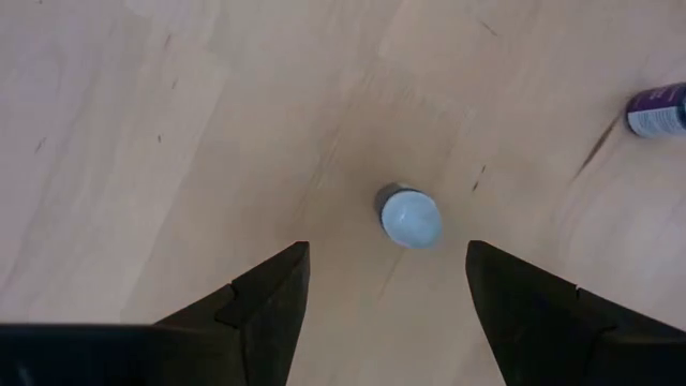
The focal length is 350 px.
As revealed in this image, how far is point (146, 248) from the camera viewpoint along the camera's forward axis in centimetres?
13.6

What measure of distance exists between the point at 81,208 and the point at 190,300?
0.06 m

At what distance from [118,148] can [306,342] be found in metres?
0.11

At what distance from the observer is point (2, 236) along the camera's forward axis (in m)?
0.13

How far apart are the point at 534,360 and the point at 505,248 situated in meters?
0.09

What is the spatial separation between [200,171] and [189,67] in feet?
0.13

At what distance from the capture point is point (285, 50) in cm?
13.1

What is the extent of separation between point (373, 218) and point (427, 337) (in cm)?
5.7

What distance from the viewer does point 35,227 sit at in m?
0.13

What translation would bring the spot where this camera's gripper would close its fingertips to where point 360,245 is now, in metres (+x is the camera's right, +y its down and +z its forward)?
(-0.004, 0.001, 0.032)

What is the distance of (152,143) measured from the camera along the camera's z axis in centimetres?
13.1

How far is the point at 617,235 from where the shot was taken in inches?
5.83

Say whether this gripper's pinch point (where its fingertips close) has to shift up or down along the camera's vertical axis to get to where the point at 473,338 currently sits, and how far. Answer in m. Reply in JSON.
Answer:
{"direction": "down", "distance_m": 0.043}

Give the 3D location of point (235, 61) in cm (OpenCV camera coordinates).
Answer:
(-4.2, -5.1, 13.0)

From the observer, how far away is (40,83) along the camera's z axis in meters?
0.13

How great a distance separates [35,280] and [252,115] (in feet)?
0.35

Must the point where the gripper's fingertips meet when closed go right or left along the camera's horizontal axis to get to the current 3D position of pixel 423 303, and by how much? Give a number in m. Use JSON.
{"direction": "right", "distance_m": 0.023}

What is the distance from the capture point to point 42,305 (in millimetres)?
136

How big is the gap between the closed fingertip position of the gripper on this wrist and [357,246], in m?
0.03

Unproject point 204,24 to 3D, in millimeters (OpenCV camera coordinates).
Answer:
(-53, -64, 128)

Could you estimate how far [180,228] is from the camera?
0.14 metres

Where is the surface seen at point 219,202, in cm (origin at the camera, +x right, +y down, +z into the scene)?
(-5.0, 0.2, 13.6)
